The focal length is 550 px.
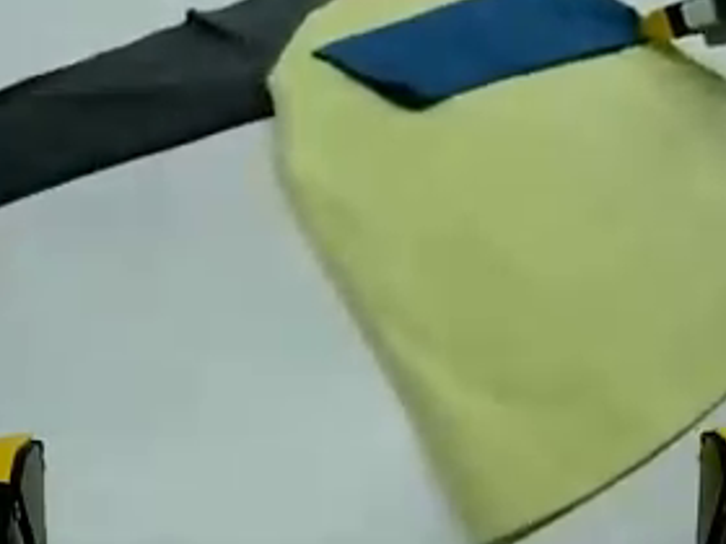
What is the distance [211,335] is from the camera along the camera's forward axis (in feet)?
0.66

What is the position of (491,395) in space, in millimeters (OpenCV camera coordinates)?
(45, 45, 190)

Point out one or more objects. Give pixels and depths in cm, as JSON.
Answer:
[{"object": "garment", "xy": [571, 226], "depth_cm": 24.6}, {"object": "white table", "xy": [182, 433], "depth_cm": 17.6}]

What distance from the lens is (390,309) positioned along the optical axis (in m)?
0.21

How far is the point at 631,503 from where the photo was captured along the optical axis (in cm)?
16.3

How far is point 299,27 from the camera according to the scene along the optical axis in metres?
0.36

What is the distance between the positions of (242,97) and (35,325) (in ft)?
0.56

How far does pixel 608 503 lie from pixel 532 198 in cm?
15.0

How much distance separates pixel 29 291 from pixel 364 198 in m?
0.16

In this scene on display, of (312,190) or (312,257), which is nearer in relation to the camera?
(312,257)

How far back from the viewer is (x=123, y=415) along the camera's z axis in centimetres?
17.8

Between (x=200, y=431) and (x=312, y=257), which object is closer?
(x=200, y=431)

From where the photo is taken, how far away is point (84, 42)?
1.142ft

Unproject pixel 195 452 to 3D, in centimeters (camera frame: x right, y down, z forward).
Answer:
(-5.6, 6.1, 17.2)

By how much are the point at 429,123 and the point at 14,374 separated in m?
0.24

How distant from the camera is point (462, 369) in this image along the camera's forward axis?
0.647 ft

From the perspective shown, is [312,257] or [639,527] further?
[312,257]

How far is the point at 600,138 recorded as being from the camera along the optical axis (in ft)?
0.96
